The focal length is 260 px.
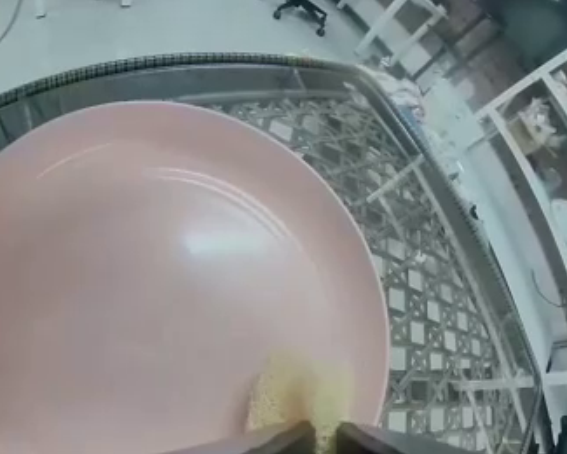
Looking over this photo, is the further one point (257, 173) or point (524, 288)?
point (524, 288)

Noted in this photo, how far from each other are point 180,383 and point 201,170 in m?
0.132

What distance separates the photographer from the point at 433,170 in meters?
0.354

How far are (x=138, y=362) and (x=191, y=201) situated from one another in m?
0.100

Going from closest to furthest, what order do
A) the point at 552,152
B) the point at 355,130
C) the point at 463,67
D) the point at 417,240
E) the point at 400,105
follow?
the point at 417,240, the point at 355,130, the point at 400,105, the point at 552,152, the point at 463,67

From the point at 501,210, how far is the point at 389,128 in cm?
223.5

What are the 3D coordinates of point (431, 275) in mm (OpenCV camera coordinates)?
(168, 49, 266)

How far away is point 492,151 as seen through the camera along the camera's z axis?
184.3cm

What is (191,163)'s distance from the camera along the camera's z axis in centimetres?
17.8

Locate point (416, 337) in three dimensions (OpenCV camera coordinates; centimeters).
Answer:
(12.7, 10.4, 21.6)

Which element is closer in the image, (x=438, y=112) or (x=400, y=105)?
(x=400, y=105)

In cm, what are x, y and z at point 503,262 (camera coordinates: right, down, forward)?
(164.9, 19.0, 156.7)

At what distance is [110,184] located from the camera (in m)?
0.155

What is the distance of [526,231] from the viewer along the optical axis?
5.456 ft

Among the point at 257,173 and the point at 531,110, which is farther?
the point at 531,110

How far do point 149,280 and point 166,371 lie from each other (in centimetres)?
5.0

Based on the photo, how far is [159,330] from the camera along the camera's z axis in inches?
5.15

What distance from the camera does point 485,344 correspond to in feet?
0.841

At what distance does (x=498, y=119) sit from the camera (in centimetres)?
135.5

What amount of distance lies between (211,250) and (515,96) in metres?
2.204

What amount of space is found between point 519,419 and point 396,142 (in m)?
0.452

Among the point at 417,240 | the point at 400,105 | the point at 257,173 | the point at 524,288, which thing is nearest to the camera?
the point at 257,173

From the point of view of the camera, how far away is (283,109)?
0.284 meters
